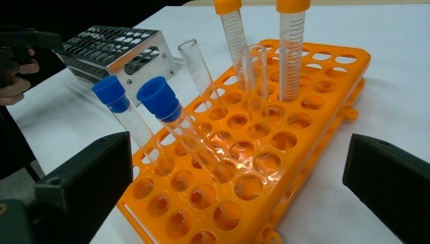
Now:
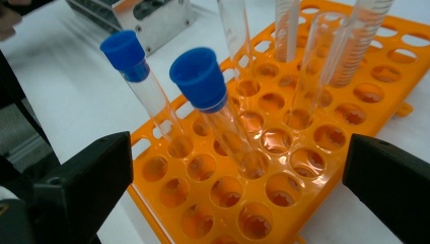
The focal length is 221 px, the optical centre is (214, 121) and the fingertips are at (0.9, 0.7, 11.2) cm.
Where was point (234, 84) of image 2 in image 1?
[207, 113]
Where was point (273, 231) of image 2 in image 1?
[241, 221]
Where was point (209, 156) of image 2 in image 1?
[187, 170]
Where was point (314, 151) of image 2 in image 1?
[273, 153]
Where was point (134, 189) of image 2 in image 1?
[125, 208]
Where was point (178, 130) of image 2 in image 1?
[162, 154]
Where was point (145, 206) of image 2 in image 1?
[134, 220]
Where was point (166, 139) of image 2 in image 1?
[153, 163]
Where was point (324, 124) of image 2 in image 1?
[279, 131]
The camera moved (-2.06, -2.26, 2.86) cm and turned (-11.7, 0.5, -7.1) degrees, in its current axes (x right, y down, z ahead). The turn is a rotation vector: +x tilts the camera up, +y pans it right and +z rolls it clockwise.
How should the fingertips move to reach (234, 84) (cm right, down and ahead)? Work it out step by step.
Same point in image 1: (207, 113)
Lens distortion: small
Corrected for the turn = (207, 113) rotated by (11.7, -0.5, 7.1) degrees = (209, 66)
Parallax in x = 209 − 234 = -25 px
Pixels from centre = 209 − 214 = -5 px
Depth = (focal length × move right − pixels from centre × move ahead) ÷ parallax = (221 × (-2.06) − (-5) × 2.86) ÷ (-25) = (-455.26 − (-14.3)) ÷ (-25) = -440.96 ÷ (-25) = 17.6 cm
Right of the camera = (x − centre x) × depth ÷ focal length = (234 − 214) × 17.6 ÷ 221 = 1.6 cm
Down from the camera = (y − centre y) × depth ÷ focal length = (84 − 121) × 17.6 ÷ 221 = -2.9 cm
From the fingertips = (right, down, depth) − fingertips = (1.6, -2.9, 17.6) − (0.9, 0.7, 11.2) = (0.7, -3.6, 6.4) cm
Is that point where the fingertips would close? no
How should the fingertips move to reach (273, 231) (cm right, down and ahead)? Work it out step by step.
Same point in image 1: (241, 221)
Lens distortion: small
Corrected for the turn = (241, 221) rotated by (11.7, -0.5, 7.1) degrees = (228, 173)
Parallax in y = 173 − 231 = -58 px
Pixels from centre = 173 − 121 = 52 px
Depth = (focal length × move down − pixels from centre × move ahead) ÷ parallax = (221 × (-2.26) − 52 × 2.86) ÷ (-58) = (-499.46 − 148.72) ÷ (-58) = -648.18 ÷ (-58) = 11.2 cm
Right of the camera = (x − centre x) × depth ÷ focal length = (273 − 214) × 11.2 ÷ 221 = 3.0 cm
Down from the camera = (y − centre y) × depth ÷ focal length = (231 − 121) × 11.2 ÷ 221 = 5.6 cm
From the fingertips = (right, down, depth) − fingertips = (3.0, 5.6, 11.2) − (0.9, 0.7, 11.2) = (2.1, 4.9, 0.0) cm
Is that point where the fingertips would close? no
